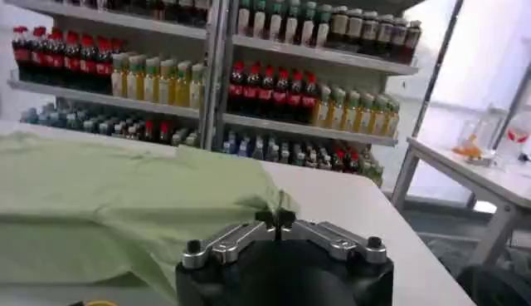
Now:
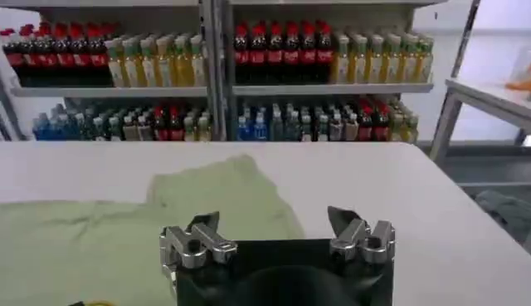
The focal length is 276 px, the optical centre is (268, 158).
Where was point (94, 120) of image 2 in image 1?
[85, 123]
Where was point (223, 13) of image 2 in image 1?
[225, 50]
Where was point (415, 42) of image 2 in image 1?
[385, 103]
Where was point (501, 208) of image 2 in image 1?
[447, 256]
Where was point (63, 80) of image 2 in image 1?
[63, 81]
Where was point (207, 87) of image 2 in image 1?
[199, 111]
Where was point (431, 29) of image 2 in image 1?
[400, 95]
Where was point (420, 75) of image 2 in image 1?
[387, 131]
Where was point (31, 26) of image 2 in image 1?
[45, 28]
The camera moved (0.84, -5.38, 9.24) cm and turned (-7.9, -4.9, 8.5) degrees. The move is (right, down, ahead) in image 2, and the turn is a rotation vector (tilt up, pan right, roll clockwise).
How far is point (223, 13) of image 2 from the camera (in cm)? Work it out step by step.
In image 1: (225, 50)
Lens distortion: small
Corrected for the turn = (225, 50) rotated by (7.9, 4.9, -8.5) degrees = (228, 12)
Shift in x = 228 − 223 = 5 px, too small to triangulate
Depth ≈ 109.1 cm
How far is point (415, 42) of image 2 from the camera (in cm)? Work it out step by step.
In image 1: (385, 103)
Lens distortion: small
Corrected for the turn = (385, 103) rotated by (7.9, 4.9, -8.5) degrees = (406, 39)
Shift in x = 406 − 415 = -9 px, too small to triangulate
Depth ≈ 114.6 cm
